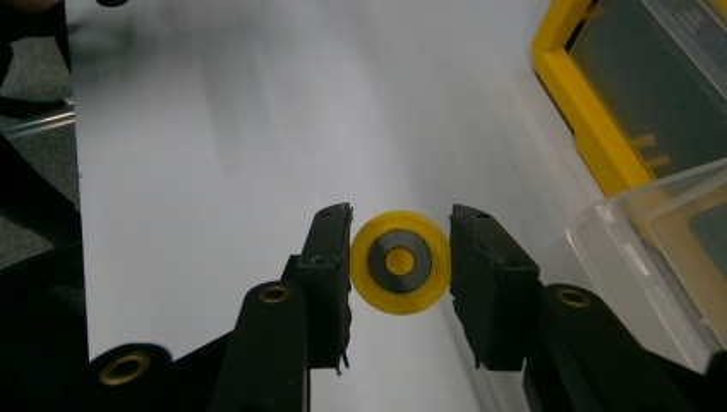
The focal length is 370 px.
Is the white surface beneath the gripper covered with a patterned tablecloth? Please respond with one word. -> No
What's the extra depth of the spot at (503, 215) beyond the wheel near (398, 261), in cm? A rough figure will do. Number only. -> 15
please estimate depth for the spot at (486, 249)
[cm] A rough figure will do. Number only. -> 8
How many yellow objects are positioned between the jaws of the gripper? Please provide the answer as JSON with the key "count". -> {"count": 1}
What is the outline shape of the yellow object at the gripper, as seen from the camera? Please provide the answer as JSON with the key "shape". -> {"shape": "circle"}
The spot at (422, 62) or the spot at (122, 215): which one is farther away from the camera? -> spot at (422, 62)
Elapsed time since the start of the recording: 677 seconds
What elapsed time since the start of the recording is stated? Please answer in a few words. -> 677 seconds
How far into the scene is the spot at (381, 170), counting from the camera, in cm? A rough figure will do. Number only. -> 25
